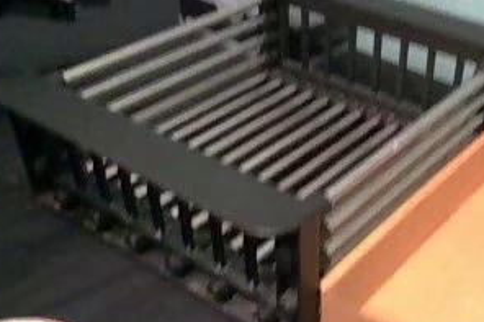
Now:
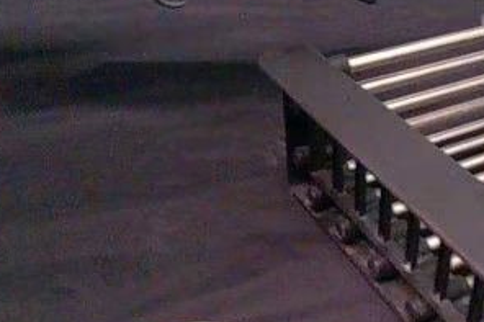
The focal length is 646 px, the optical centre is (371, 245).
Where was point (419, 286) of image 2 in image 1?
[172, 247]
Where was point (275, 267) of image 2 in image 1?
[42, 266]
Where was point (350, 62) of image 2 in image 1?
[65, 76]
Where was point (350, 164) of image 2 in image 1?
[88, 165]
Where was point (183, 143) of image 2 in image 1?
out of view
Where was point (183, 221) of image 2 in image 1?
out of view
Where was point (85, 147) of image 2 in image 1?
out of view
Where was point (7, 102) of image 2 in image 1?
out of view
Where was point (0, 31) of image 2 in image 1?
out of view
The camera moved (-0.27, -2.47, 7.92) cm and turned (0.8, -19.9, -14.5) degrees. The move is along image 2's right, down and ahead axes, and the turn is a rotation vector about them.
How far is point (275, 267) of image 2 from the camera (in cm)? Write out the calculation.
In image 1: (42, 266)
Lens distortion: small
Corrected for the turn = (42, 266) rotated by (-0.8, 19.9, 14.5) degrees = (292, 224)
Parallax in y = 224 - 267 = -43 px
Pixels from centre = 224 - 245 = -21 px
Depth = (focal length * move down - pixels from centre * move ahead) / parallax = (646 * (-2.47) - (-21) * 7.92) / (-43) = (-1595.62 - (-166.32)) / (-43) = -1429.3 / (-43) = 33.2 cm
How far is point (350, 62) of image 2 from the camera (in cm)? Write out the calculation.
In image 1: (65, 76)
Lens distortion: small
Corrected for the turn = (65, 76) rotated by (-0.8, 19.9, 14.5) degrees = (353, 61)
Parallax in x = 353 - 350 = 3 px, too small to triangulate
Estimated depth ≈ 33.2 cm
